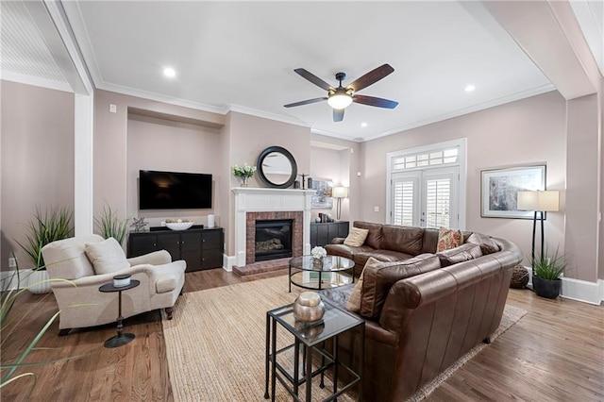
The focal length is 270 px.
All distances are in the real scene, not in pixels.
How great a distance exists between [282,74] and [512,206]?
411 cm

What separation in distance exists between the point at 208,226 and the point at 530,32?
508 cm

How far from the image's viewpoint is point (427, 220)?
563cm

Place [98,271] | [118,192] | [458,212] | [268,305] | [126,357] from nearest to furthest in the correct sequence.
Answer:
[126,357] → [98,271] → [268,305] → [118,192] → [458,212]

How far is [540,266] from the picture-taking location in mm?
3748

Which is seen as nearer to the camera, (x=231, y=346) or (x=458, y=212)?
(x=231, y=346)

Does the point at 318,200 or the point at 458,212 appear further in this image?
the point at 318,200

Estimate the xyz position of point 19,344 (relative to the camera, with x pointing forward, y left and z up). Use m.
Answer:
(2.44, 2.53, -1.29)

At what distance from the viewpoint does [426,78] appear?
382 cm

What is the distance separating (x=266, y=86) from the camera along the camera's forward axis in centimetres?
409

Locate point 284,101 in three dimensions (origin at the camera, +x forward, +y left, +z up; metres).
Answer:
(4.68, 0.30, 1.71)

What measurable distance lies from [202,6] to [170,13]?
1.18 ft

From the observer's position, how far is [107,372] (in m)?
2.12

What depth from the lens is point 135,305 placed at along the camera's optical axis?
2.76 meters

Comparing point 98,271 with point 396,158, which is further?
point 396,158

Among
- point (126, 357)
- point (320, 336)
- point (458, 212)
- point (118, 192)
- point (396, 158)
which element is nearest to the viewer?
point (320, 336)

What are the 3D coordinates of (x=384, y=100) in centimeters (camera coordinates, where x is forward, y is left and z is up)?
(343, -104, 126)

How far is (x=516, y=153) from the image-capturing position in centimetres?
435

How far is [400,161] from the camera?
619 cm

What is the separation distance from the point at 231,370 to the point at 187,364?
38 centimetres

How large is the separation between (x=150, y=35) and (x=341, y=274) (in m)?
3.99

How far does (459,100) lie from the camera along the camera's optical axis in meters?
4.58

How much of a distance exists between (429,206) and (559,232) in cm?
201
